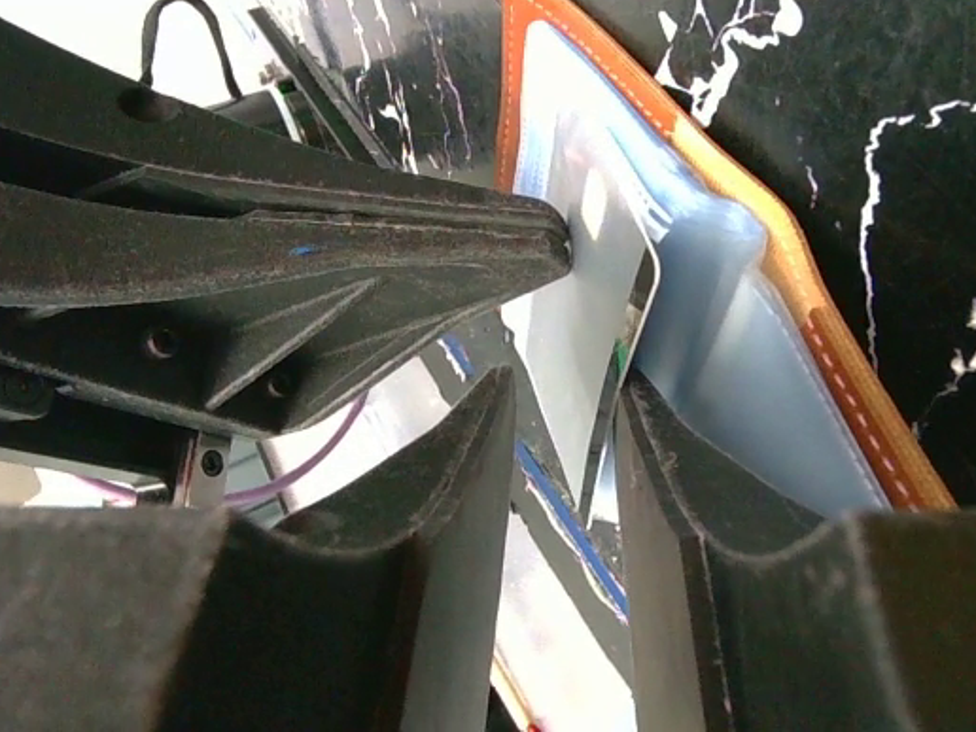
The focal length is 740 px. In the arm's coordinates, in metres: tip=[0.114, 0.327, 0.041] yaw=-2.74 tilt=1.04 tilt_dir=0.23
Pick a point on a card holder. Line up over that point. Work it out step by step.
Card holder: pixel (882, 439)
Where the gripper would land: (583, 374)
Error right in the image ~ 0.055 m
Error up in the image ~ 0.029 m (measured in the arm's xy plane; from this camera angle, the point appears below the landing spot)
Image right, in the arm's axes = (cos(yaw), sin(yaw)) = (cos(-2.74), sin(-2.74)) = (-0.920, -0.391)
Image up, in the arm's axes = (-sin(yaw), cos(yaw)) = (0.391, -0.920)
Move = error right * image right + error up * image up = 0.055 * (-0.920, -0.391) + 0.029 * (0.391, -0.920) = (-0.039, -0.048) m
New position = tip + move = (0.114, 0.327) + (-0.039, -0.048) = (0.075, 0.279) m
Distance to move = sqrt((-0.039)**2 + (-0.048)**2) = 0.062 m
Already lined up (within 0.02 m)? 0.062 >= 0.02, so no
